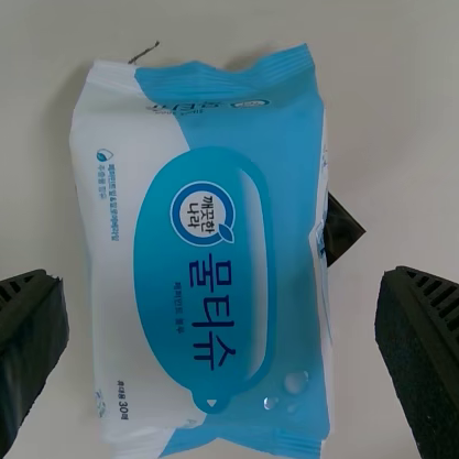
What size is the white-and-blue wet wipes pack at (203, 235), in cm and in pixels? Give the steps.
Physical size ~ 13.0 cm
Edges: (192, 62), (216, 437)
Size in pixels = sqrt((216 - 192)**2 + (437 - 62)**2) = 376 px
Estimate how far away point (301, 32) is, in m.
0.166
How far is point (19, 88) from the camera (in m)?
0.168
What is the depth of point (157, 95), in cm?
14.0
